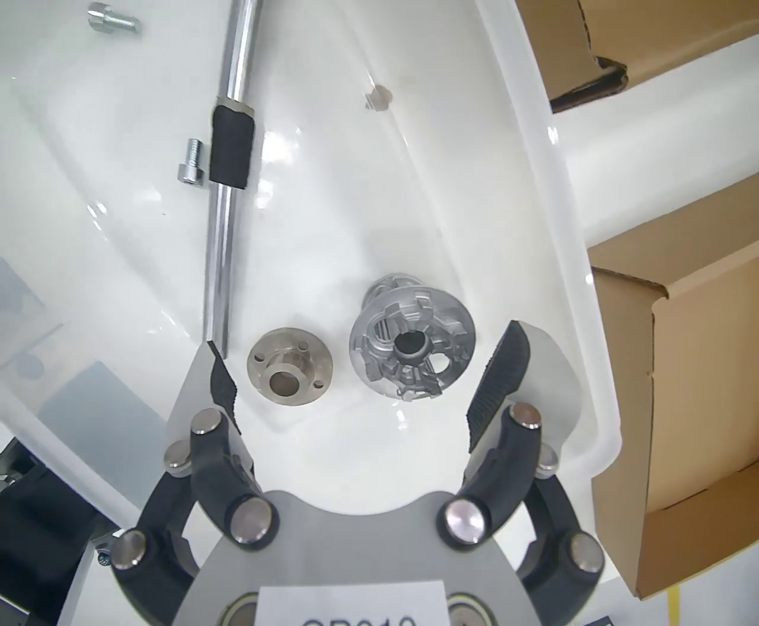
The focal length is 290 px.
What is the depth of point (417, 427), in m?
0.213
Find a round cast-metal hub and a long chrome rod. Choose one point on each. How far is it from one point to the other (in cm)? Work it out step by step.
Round cast-metal hub: pixel (288, 364), depth ≈ 18.2 cm
Long chrome rod: pixel (246, 12), depth ≈ 11.6 cm
Offset across the image ≈ 17.0 cm
Depth offset = 18.2 - 11.6 = 6.6 cm
Straight-line distance = √(offset across the image² + depth offset²) = √(17.0² + 6.6²) = 18.2 cm
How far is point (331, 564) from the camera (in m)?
0.050
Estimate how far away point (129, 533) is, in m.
0.061
